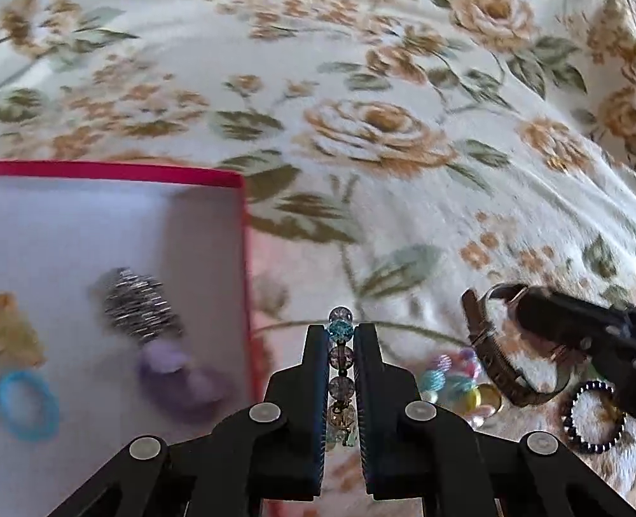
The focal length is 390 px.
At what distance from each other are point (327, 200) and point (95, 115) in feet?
0.76

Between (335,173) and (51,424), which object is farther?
(335,173)

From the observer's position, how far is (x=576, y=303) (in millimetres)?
153

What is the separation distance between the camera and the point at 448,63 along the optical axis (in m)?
0.48

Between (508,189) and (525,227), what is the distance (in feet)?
0.16

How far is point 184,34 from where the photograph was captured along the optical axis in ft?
1.25

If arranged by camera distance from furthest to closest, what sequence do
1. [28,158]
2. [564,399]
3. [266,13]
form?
1. [266,13]
2. [28,158]
3. [564,399]

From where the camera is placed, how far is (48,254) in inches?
8.40

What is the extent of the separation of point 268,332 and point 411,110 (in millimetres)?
290

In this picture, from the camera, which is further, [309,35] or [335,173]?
[309,35]

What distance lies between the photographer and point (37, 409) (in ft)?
0.52

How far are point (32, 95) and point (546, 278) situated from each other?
0.53m

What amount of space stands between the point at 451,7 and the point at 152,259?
566 millimetres

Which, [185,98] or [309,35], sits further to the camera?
[309,35]

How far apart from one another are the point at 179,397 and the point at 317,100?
29.6 cm

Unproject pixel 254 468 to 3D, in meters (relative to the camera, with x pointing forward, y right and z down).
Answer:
(0.067, -0.013, 0.041)

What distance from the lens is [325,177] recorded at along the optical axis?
0.31 m

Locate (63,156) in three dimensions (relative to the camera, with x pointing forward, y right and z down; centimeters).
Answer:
(27.5, -21.8, -8.3)

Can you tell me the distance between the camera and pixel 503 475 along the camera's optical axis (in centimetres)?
6.4

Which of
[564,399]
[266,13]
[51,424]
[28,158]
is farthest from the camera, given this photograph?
[266,13]

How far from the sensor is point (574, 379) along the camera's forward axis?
0.780ft

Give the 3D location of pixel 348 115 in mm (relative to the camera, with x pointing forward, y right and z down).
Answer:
(358, 29, -137)

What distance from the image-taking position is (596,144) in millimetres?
532
